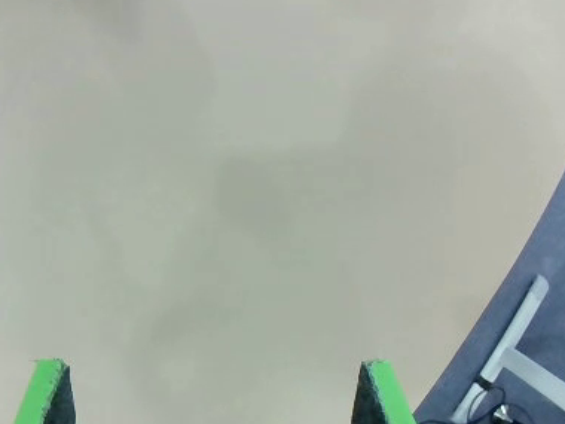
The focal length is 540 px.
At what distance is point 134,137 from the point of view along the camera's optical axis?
30.2 cm

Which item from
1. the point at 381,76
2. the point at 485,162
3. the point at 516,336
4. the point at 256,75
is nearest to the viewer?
the point at 256,75

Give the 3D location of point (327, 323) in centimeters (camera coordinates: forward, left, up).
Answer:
(35.3, -3.1, -7.4)

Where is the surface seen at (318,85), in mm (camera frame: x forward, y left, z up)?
(327, -23, 78)

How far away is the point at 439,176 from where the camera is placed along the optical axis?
0.36m

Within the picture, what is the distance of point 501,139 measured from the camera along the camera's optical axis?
1.212 feet

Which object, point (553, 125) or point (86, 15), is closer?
point (86, 15)

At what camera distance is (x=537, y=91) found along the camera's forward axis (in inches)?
14.70

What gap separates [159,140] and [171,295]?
9.4 centimetres

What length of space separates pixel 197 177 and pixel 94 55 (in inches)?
3.72

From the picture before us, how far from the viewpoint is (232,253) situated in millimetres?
328

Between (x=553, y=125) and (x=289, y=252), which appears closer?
(x=289, y=252)

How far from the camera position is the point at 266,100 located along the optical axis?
320mm

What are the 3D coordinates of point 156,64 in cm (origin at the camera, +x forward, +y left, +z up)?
(30.0, 7.1, 8.7)

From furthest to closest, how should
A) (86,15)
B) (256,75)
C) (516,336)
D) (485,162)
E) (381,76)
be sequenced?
1. (516,336)
2. (485,162)
3. (381,76)
4. (256,75)
5. (86,15)

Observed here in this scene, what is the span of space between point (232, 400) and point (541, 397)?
1.54 metres

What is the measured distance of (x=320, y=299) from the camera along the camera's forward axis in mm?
348

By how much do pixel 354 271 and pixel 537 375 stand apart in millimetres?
1195

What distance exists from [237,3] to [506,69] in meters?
0.20

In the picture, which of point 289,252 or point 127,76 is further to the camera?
point 289,252

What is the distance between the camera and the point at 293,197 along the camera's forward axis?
33.3 cm

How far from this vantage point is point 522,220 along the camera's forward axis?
0.39 meters

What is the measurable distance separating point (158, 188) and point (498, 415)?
4.753 feet
